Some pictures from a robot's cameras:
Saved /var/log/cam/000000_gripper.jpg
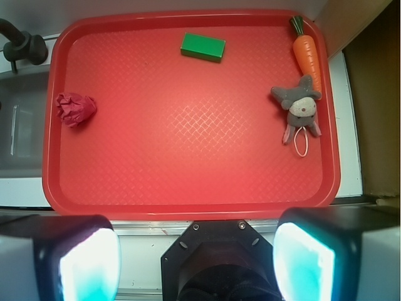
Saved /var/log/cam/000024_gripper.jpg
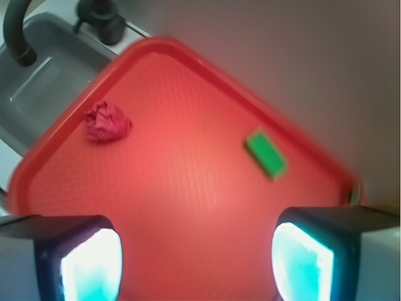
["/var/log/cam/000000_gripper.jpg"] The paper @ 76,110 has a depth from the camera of 0.269 m.
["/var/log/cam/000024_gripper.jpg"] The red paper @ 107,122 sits 0.221 m from the camera.
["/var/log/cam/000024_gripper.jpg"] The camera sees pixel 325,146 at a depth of 0.288 m.
